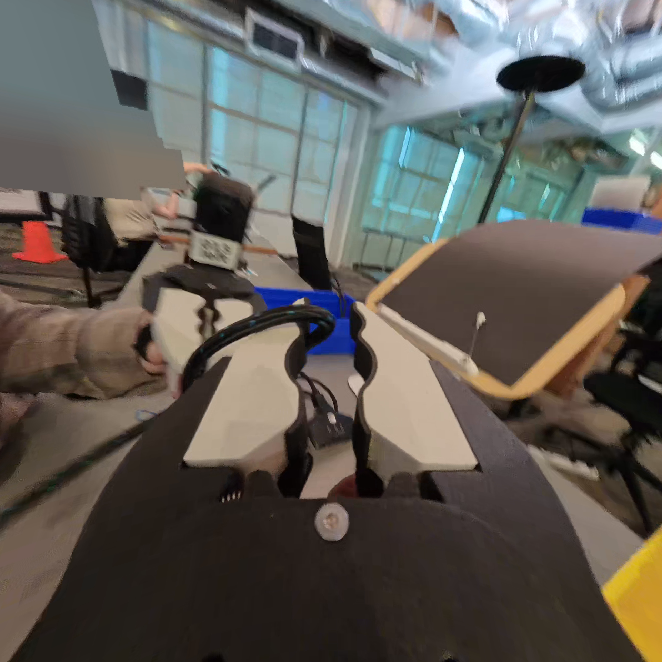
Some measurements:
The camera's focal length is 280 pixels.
Distance of the point at [77, 338] relative to the point at [433, 91] (cm)? Answer in JSON.
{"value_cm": 475}
Which is further off, the point at [524, 252] or the point at [433, 91]? Answer in JSON.
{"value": "point at [433, 91]"}
What's the depth to the point at [465, 95] (cm)? Answer in JSON.
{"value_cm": 314}
Estimate the camera's range to the point at [136, 297]. [cm] Answer in JSON.
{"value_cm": 89}
Which is closer: the point at [563, 194], the point at [77, 338]? Answer in JSON.
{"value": "point at [77, 338]"}
what is distance of the point at [350, 1] to the camera
[cm] Answer in JSON.
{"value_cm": 260}
